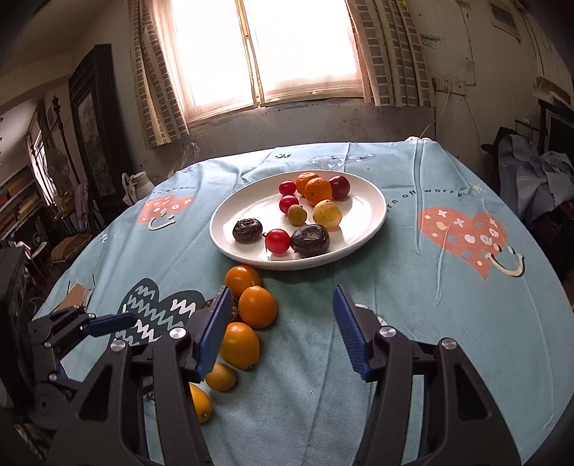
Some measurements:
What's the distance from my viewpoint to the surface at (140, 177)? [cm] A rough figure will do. The surface at (140, 177) sits about 95 cm away.
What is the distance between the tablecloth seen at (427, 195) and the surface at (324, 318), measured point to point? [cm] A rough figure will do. Looks like 26 cm.
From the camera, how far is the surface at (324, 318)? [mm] The camera is 191 mm from the surface at (324, 318).
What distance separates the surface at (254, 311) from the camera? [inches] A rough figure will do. Roughly 7 in.
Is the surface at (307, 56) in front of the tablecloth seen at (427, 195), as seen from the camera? Nope
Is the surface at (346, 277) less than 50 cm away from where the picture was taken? Yep
